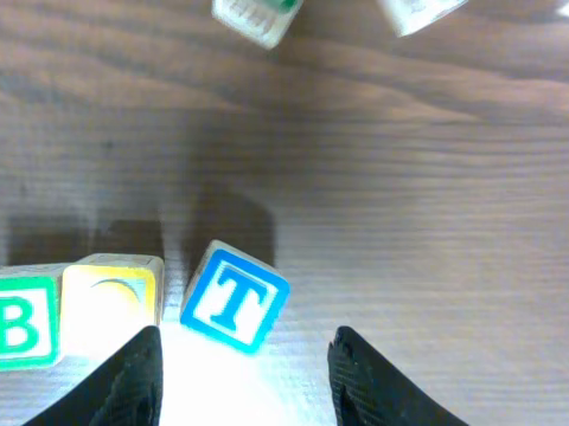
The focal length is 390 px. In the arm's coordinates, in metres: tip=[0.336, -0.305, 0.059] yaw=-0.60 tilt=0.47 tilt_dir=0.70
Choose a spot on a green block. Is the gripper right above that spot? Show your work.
Green block: pixel (10, 305)
Where the gripper would land: (225, 309)
Error right in the picture ≈ -0.072 m
Error up in the picture ≈ 0.002 m
Picture right, in the arm's axes = (cos(yaw), sin(yaw)) = (cos(-0.60), sin(-0.60)) = (0.825, -0.565)
Picture up, in the arm's axes = (-sin(yaw), cos(yaw)) = (0.565, 0.825)
Move = error right × picture right + error up × picture up = -0.072 × (0.825, -0.565) + 0.002 × (0.565, 0.825) = (-0.058, 0.042) m
Goal = tip + move = (0.336, -0.305) + (-0.058, 0.042) = (0.278, -0.263) m
Distance to move = √((-0.058)² + 0.042²) = 0.072 m
Lined up (within 0.02 m)? 0.072 ≥ 0.02, so no
